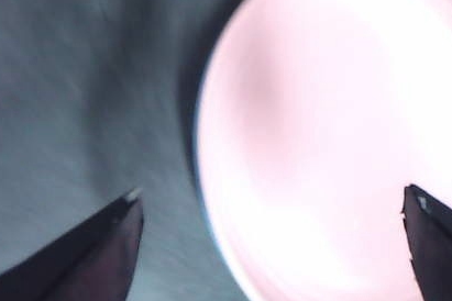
Input: What's the along-axis gap between the gripper tips and the pink plate at pixel (365, 137)? Reply in plain English.
Output: The pink plate at pixel (365, 137) is 14.6cm ahead.
Input: Say whether the arm needs to shift left or right to align with the pink plate at pixel (365, 137). Reply in plain English.
Output: right
